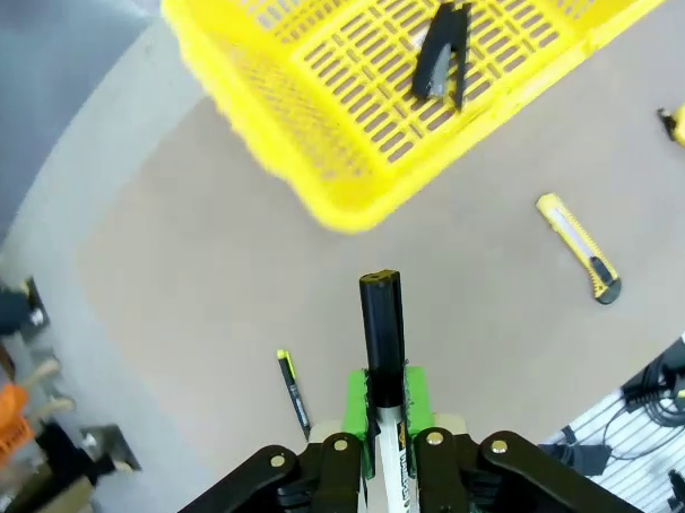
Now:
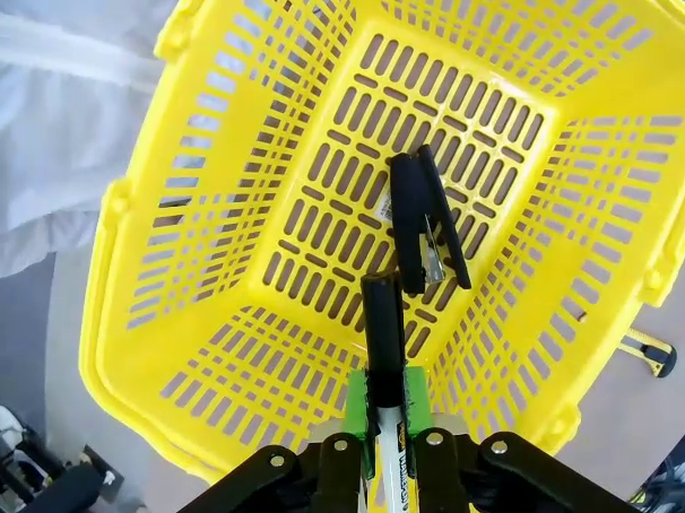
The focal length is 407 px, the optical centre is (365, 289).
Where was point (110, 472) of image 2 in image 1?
[39, 311]
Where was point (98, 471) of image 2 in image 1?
[30, 306]
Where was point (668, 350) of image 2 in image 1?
[614, 276]
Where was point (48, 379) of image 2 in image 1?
[28, 198]
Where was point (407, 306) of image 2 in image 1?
[406, 115]
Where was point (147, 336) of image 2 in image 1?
[218, 4]
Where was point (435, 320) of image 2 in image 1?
[422, 137]
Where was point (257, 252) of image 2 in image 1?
[310, 34]
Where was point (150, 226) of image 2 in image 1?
out of view
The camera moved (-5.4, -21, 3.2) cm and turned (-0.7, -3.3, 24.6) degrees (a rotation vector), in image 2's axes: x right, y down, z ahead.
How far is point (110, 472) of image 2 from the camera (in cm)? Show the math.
Same point in image 1: (39, 311)
Lens distortion: too large to triangulate
Depth ≈ 176.6 cm
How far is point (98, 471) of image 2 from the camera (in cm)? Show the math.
Same point in image 1: (30, 306)
Lens distortion: too large to triangulate
Depth ≈ 178.6 cm
